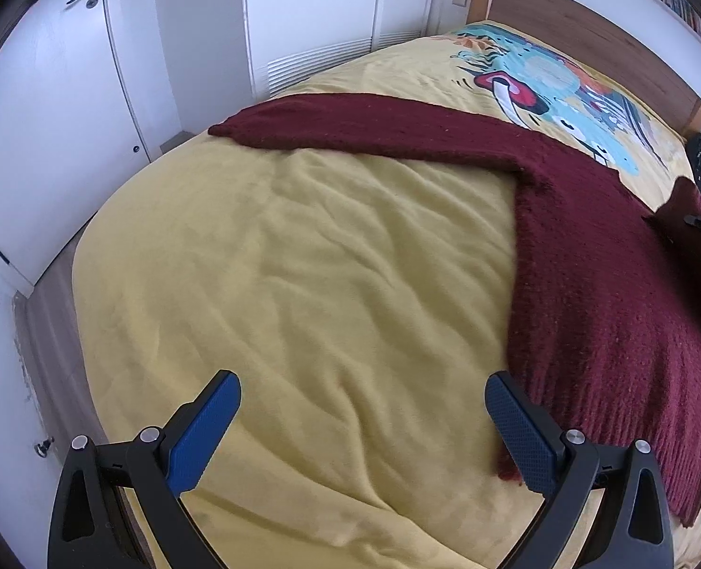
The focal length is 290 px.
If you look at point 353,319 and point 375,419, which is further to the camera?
point 353,319

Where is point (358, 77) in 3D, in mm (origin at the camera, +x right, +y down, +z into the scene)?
(10, -359, 411)

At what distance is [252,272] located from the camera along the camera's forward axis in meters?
0.21

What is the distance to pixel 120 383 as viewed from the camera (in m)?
0.16

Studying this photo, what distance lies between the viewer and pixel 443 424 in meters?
0.16

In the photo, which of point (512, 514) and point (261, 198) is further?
point (261, 198)

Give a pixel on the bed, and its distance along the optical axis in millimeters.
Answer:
(311, 277), 210 millimeters

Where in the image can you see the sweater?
[619, 300]

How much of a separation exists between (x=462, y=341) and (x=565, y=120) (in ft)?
1.90

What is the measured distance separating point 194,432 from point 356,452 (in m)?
0.11

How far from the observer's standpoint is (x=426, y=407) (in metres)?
0.16

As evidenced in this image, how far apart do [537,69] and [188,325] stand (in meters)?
1.26

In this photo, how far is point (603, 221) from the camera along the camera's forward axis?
23.5cm

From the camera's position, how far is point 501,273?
0.21 metres

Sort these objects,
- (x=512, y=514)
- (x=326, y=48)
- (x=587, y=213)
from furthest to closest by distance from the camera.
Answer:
(x=326, y=48) → (x=587, y=213) → (x=512, y=514)

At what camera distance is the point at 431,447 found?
0.15 m

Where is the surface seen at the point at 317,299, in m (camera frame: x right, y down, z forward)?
(-0.023, 0.010, 0.201)

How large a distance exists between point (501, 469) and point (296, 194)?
0.892ft

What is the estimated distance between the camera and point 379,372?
0.18 m
